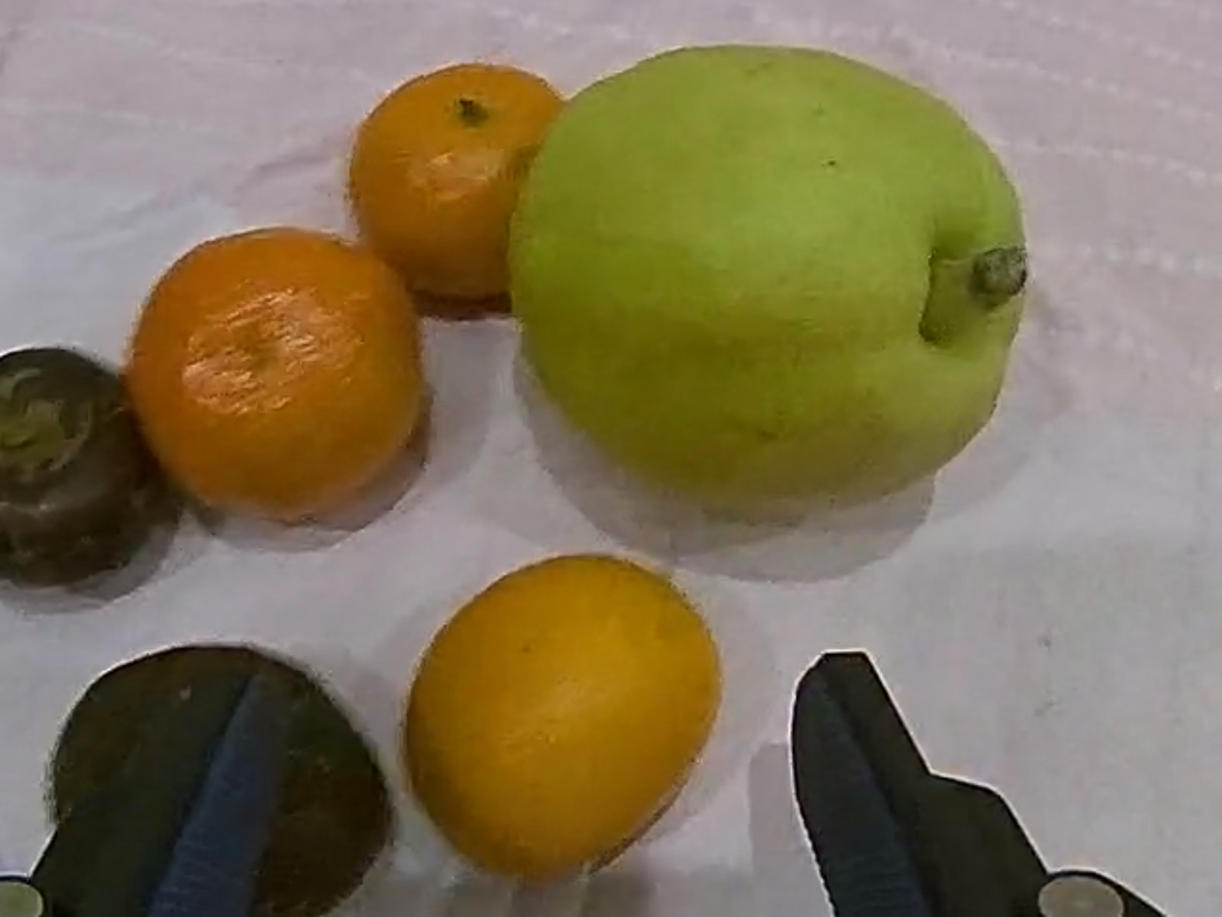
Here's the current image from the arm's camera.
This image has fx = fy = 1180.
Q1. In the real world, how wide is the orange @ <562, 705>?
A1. 3.9 cm

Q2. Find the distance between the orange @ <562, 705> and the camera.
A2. 12.7 cm

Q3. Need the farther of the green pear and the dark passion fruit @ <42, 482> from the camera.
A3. The dark passion fruit

